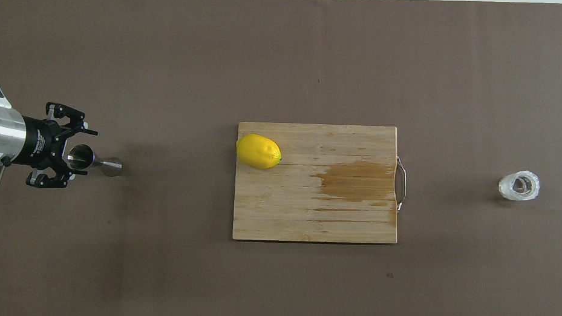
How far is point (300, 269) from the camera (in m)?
0.85
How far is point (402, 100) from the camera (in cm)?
89.9
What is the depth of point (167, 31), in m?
0.92
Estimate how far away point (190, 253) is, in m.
0.85
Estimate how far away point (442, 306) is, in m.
0.84
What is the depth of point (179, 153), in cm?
88.2
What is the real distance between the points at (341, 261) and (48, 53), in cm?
77.6
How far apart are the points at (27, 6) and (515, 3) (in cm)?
109.4
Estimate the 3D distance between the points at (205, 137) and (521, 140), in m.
0.68
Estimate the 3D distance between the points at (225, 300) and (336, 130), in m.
0.41
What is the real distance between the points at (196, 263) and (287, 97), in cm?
39.5
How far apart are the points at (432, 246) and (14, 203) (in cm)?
86.6
